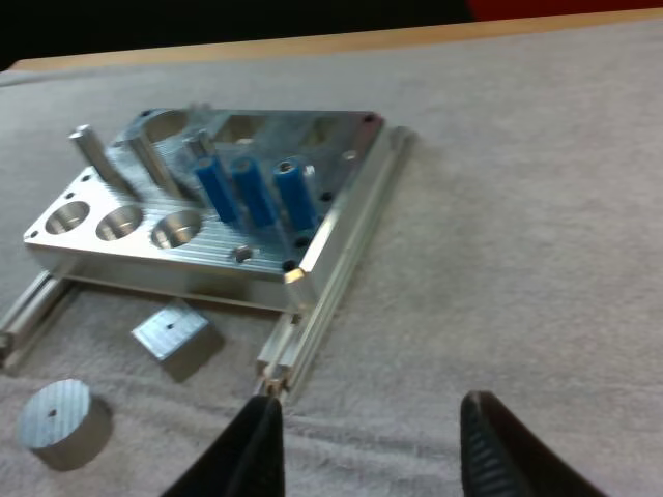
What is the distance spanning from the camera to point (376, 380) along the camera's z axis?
394 mm

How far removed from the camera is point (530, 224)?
458 millimetres

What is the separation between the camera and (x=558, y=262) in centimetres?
42.7

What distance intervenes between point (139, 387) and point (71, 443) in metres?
0.06

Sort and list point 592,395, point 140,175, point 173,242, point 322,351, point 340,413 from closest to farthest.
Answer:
point 592,395, point 340,413, point 322,351, point 173,242, point 140,175

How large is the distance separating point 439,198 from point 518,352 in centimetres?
16.0

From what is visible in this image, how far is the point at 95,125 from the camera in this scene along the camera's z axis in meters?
0.73

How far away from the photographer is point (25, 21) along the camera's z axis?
1264 mm

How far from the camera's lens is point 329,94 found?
0.66 m

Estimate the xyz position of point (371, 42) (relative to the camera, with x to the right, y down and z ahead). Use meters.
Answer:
(0.036, -0.245, 0.719)

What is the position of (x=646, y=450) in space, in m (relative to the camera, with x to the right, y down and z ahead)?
(0.157, 0.098, 0.325)

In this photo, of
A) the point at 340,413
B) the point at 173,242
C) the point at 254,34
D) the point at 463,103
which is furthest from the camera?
the point at 254,34

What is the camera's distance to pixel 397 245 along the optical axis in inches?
18.66

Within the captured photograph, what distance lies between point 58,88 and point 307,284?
23.32 inches

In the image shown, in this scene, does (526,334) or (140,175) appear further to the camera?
(140,175)

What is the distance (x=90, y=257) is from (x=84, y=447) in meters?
0.14

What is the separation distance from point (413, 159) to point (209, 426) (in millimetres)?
281

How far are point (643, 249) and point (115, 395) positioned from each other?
367 millimetres

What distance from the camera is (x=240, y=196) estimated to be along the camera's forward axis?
419 mm

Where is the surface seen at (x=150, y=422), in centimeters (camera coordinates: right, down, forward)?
(-12.2, 10.6, 41.0)

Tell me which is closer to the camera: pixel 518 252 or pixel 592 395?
pixel 592 395

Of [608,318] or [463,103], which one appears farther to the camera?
[463,103]

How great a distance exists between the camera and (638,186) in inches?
18.11
